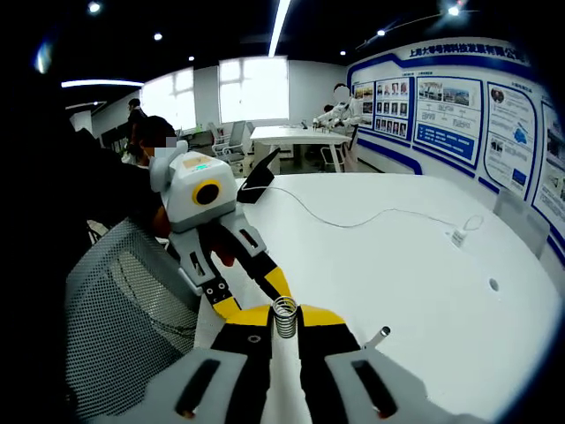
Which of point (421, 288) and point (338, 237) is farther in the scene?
point (338, 237)

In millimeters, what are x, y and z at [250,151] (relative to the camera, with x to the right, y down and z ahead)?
(-617, -1157, 3042)

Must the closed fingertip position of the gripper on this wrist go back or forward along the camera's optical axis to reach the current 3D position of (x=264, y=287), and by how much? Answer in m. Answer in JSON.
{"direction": "forward", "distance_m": 0.051}

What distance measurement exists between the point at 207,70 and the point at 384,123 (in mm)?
4193

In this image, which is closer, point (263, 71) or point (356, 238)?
point (356, 238)

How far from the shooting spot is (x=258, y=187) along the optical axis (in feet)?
1.799

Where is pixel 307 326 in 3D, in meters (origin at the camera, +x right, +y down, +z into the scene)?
(0.010, 0.052, 0.078)

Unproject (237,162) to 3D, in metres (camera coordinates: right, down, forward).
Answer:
(-0.731, -0.827, 2.635)

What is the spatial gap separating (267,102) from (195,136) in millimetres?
1964

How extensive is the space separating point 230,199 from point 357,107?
2574 millimetres

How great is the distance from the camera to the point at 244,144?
2.573 m

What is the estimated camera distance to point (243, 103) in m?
3.801

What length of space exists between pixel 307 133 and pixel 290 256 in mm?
2234

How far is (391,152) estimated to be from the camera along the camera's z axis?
9.213 feet

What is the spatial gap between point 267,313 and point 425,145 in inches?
115.62

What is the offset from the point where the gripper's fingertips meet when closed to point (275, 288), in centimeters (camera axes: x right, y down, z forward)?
(-1.4, 0.5, 4.3)

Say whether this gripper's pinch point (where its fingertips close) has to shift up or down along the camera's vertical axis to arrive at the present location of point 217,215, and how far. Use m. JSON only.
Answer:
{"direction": "up", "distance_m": 0.065}

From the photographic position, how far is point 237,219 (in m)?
0.205

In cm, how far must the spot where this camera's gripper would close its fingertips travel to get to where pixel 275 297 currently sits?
5.0

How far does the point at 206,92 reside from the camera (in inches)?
137.18

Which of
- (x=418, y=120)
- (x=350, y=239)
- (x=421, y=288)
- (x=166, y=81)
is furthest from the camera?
(x=166, y=81)

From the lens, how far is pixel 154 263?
0.211 metres

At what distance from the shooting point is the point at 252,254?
18.1cm

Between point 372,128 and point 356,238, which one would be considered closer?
point 356,238

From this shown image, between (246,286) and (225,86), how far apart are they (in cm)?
481.0

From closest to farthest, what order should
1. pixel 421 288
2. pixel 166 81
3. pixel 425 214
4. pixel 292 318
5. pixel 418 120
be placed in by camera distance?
pixel 292 318
pixel 421 288
pixel 425 214
pixel 418 120
pixel 166 81

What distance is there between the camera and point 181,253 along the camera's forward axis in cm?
15.7
